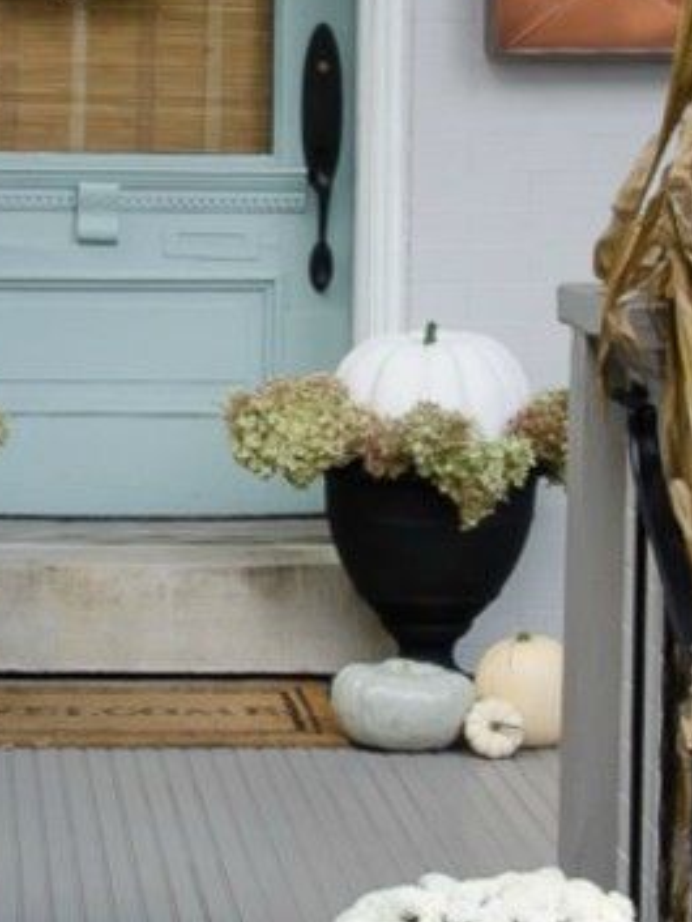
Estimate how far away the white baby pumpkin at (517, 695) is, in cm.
485.2
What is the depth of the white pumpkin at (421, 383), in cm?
498.8
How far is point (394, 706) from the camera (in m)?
4.754
